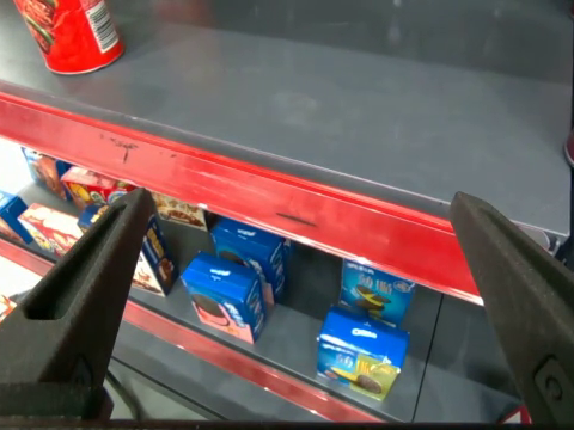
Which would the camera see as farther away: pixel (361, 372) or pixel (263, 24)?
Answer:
pixel (361, 372)
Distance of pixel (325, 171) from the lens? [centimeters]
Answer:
23.7
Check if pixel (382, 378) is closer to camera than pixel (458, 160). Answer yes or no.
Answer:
no
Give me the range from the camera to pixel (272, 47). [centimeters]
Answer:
33.5
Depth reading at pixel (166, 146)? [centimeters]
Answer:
26.6
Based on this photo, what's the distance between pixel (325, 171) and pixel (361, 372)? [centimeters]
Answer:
34.5
